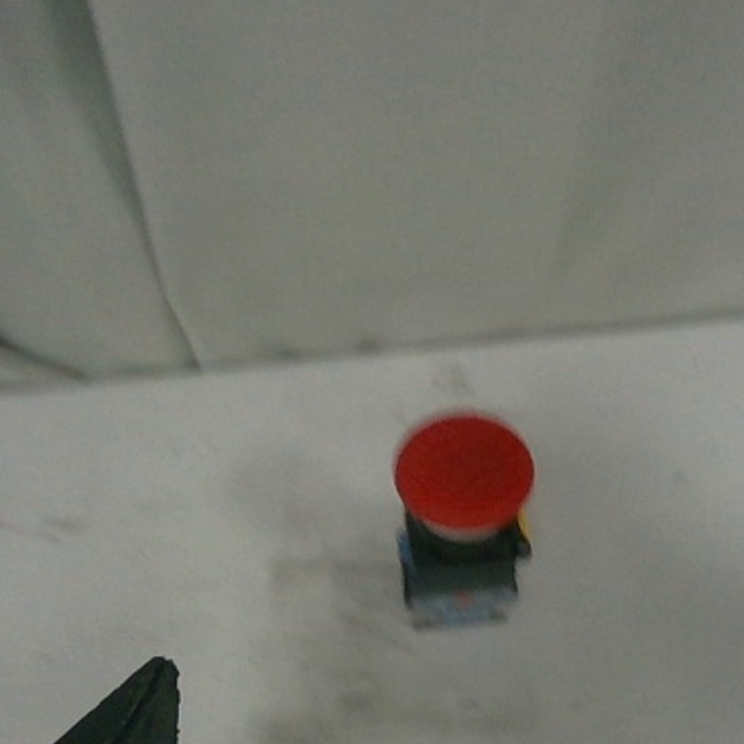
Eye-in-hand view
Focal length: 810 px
remaining TCP advance to the red button near (464, 470) ... 0.116 metres
